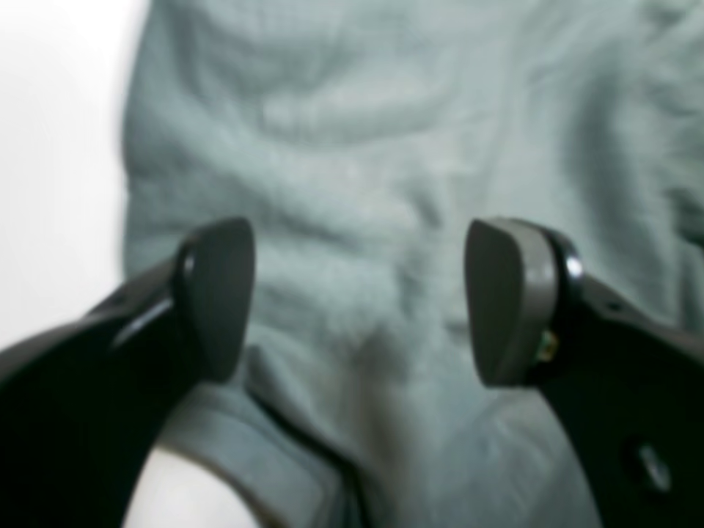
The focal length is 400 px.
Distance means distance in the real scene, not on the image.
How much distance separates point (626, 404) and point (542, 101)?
0.224m

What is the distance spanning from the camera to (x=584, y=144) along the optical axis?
0.244 meters

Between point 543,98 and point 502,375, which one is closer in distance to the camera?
point 502,375

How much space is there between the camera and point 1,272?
0.144m

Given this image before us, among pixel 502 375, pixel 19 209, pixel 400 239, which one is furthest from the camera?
pixel 400 239

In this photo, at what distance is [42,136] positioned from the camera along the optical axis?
0.493 ft

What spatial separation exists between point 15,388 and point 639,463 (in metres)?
0.094

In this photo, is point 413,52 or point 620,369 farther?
point 413,52

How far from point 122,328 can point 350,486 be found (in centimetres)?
15.7

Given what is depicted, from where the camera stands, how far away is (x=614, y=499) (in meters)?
0.069

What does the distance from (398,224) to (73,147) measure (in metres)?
0.141

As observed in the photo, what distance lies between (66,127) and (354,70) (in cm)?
12.8

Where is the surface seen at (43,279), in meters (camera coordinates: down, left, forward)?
(0.006, 0.112, 0.148)

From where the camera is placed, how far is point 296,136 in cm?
19.4

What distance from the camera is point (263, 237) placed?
0.186 m

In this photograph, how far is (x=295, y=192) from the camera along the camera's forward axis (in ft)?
0.624

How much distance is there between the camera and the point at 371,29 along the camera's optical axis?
0.204 m

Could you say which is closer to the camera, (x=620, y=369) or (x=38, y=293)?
(x=620, y=369)

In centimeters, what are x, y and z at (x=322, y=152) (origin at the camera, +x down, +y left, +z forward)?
(-5.5, 1.4, 19.8)

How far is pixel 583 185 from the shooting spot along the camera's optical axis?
242 millimetres

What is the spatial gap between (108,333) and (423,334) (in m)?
0.157

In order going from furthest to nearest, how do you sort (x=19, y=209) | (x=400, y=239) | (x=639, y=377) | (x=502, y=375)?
(x=400, y=239) → (x=19, y=209) → (x=502, y=375) → (x=639, y=377)

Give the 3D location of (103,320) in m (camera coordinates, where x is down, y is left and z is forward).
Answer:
(0.009, 0.041, 0.067)
